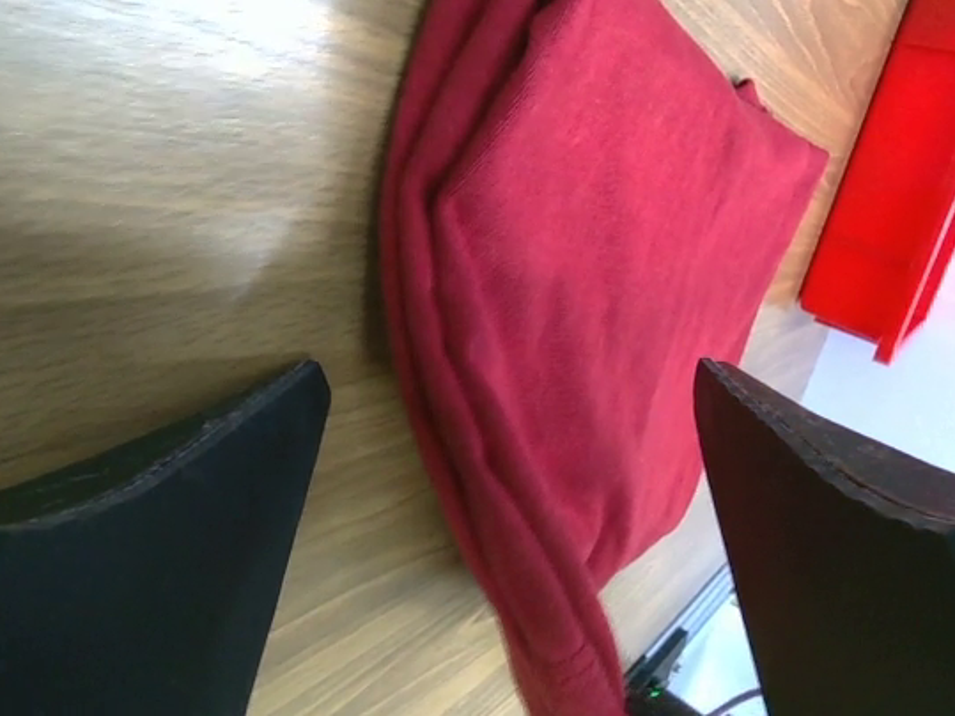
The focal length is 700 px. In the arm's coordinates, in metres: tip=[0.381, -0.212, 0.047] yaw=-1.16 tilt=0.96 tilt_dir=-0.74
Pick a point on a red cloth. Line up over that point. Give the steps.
Red cloth: pixel (590, 210)
Spot straight below the gripper: (475, 360)
Error right in the picture ~ 0.048 m
Error up in the picture ~ 0.020 m
Picture right, in the arm's axes = (cos(yaw), sin(yaw)) = (cos(-1.16), sin(-1.16)) = (0.399, -0.917)
Picture up, in the arm's axes = (-sin(yaw), cos(yaw)) = (0.917, 0.399)
Move = error right * picture right + error up * picture up = 0.048 * (0.399, -0.917) + 0.020 * (0.917, 0.399) = (0.037, -0.036) m
Goal = tip + move = (0.381, -0.212) + (0.037, -0.036) = (0.418, -0.248) m
Length of the move = sqrt(0.037**2 + (-0.036)**2) = 0.052 m
Lined up already (within 0.02 m)? 0.052 >= 0.02, so no
